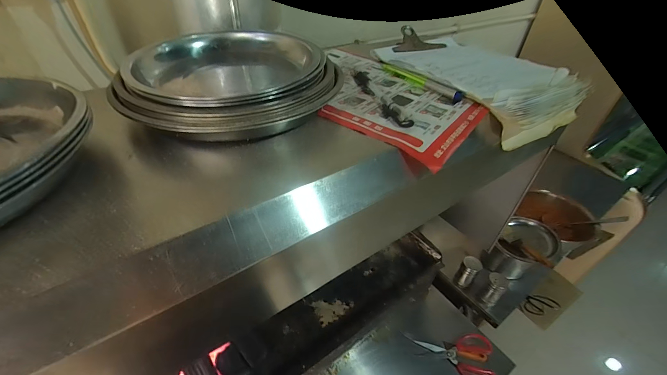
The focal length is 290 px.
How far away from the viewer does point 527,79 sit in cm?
36.3

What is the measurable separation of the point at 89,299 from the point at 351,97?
287 millimetres

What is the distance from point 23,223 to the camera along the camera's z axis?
17.7 cm

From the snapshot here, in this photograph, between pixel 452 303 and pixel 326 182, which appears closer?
pixel 326 182

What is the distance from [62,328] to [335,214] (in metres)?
0.164

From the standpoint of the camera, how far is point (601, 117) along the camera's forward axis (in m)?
1.107

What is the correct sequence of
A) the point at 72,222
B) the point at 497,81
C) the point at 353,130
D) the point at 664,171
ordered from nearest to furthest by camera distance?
the point at 72,222, the point at 353,130, the point at 497,81, the point at 664,171

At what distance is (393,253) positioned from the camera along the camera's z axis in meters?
0.831

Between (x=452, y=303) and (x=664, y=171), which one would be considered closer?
(x=452, y=303)

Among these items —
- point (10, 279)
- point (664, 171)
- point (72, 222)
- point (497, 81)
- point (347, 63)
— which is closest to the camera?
point (10, 279)

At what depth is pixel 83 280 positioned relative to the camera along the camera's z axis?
0.153 metres

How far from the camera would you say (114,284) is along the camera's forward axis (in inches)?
6.12

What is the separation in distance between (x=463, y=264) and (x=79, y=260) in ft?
2.786

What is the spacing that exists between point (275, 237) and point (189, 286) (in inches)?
2.30

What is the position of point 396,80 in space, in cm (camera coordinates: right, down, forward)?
(8.3, -14.2, 38.2)

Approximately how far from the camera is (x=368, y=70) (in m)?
0.411

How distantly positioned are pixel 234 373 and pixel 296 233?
0.473m

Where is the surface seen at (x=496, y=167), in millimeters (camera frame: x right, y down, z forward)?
(200, -25, 354)

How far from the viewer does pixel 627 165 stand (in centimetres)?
173.9

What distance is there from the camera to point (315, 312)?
0.696 m

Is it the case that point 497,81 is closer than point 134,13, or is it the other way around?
point 497,81

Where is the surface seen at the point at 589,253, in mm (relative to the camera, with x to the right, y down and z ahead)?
(1137, 295, 1283)

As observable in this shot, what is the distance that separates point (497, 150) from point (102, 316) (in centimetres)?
37.2
